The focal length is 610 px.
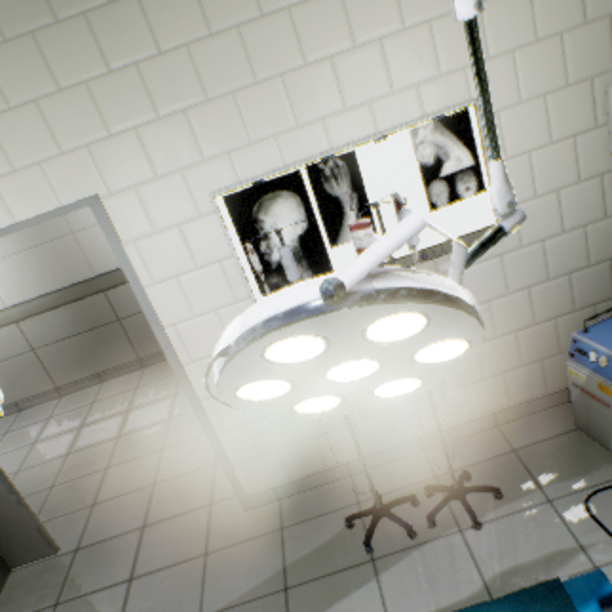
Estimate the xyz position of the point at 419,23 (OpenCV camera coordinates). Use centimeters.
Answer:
(55, -132, 307)

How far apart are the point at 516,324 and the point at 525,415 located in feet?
2.13

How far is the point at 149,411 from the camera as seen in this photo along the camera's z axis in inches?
231

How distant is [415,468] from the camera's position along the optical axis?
3.73 meters

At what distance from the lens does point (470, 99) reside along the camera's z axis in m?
3.17

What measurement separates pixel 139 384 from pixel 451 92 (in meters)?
4.63

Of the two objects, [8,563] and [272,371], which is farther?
[8,563]

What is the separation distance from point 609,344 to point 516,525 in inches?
41.2

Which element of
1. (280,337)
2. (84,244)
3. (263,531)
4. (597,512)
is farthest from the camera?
(84,244)

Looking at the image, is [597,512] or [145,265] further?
[145,265]

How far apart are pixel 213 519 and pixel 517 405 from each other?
7.00 ft

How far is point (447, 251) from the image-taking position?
3327mm

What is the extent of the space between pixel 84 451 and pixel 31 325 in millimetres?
1870

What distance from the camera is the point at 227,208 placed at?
3.18m

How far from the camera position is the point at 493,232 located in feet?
4.87

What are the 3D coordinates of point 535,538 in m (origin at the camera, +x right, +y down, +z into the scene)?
(1.16, 1.18, 2.90)

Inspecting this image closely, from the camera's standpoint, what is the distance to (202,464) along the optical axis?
464 cm

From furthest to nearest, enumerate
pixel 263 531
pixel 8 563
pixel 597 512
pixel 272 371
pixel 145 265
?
pixel 8 563, pixel 263 531, pixel 145 265, pixel 597 512, pixel 272 371

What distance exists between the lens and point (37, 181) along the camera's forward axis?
318cm

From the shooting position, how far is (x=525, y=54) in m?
3.15

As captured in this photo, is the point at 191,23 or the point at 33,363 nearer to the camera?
the point at 191,23

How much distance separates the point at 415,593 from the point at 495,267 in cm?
185

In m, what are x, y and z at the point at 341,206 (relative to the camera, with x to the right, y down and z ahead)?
(0.19, -0.49, 3.22)
